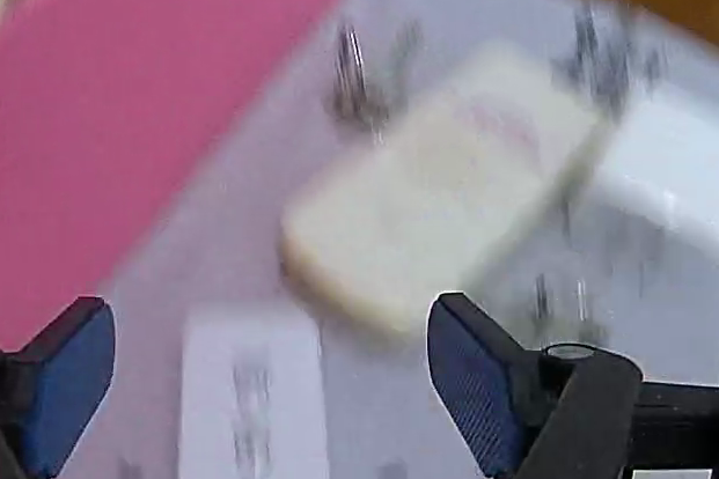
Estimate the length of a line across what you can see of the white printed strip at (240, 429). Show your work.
Real size ≈ 4.0 cm
Edges: (178, 429), (327, 429)
Size in pixels = 327 − 178 = 149 px
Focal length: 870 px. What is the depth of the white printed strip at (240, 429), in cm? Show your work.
Depth = focal length × real size ÷ size in pixels = 870 × 4.0 ÷ 149 = 23.4 cm
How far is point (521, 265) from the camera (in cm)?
26.2
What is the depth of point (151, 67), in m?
0.243
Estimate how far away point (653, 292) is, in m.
0.251
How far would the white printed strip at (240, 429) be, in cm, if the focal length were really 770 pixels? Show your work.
Depth = focal length × real size ÷ size in pixels = 770 × 4.0 ÷ 149 = 20.7 cm
